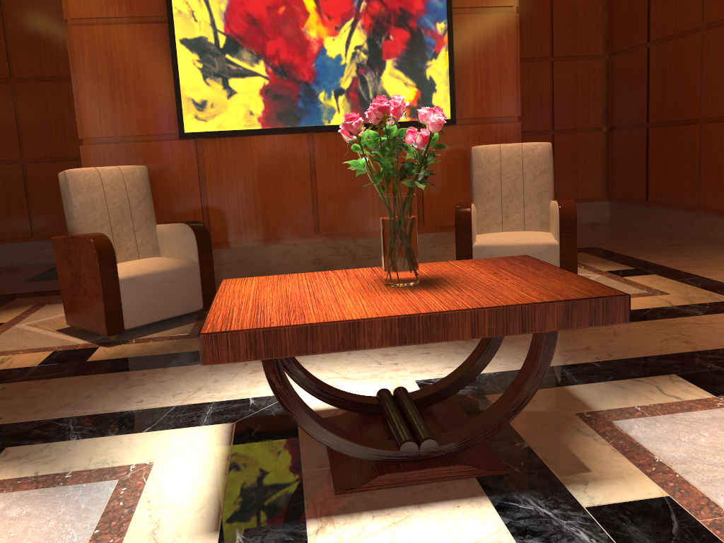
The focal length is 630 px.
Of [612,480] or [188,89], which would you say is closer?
[612,480]

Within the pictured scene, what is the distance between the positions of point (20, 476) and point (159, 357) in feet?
3.83

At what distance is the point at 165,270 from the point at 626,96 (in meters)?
5.34

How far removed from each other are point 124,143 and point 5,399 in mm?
2203

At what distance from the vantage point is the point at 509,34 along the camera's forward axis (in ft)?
15.3

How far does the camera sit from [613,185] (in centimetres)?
715

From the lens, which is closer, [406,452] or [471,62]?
[406,452]

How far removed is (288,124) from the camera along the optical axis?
4472mm

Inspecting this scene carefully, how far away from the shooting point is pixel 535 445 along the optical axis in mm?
2012

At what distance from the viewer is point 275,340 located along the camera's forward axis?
1601 mm

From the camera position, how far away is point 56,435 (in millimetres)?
2300

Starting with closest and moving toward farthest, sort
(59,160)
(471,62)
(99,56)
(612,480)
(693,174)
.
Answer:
(612,480) < (99,56) < (471,62) < (693,174) < (59,160)

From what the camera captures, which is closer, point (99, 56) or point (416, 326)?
point (416, 326)

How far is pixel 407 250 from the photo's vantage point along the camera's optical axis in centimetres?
196

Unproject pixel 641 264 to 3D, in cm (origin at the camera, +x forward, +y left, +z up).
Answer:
(476, -212, -14)

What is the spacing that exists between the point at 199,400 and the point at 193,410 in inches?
3.9

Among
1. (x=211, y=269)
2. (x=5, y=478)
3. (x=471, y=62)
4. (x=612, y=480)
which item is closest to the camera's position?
(x=612, y=480)

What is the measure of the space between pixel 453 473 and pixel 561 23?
20.6ft

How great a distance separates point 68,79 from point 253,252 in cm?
324

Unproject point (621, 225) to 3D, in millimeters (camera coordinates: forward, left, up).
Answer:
(6979, -2894, 237)

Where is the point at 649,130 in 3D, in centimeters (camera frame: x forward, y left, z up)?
(638, -293, 118)

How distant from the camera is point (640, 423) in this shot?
6.97 ft

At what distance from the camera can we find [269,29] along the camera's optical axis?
436 centimetres
